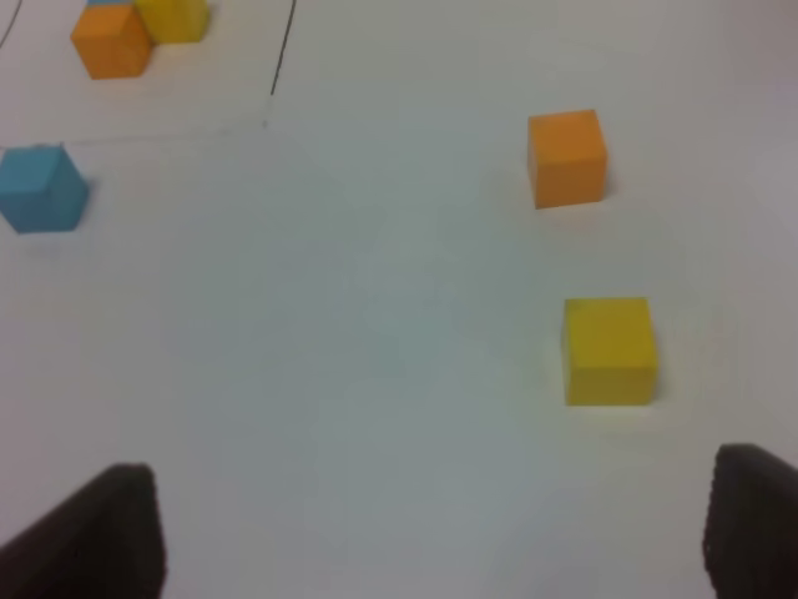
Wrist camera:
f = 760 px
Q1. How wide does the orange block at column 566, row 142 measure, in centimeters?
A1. 4.2

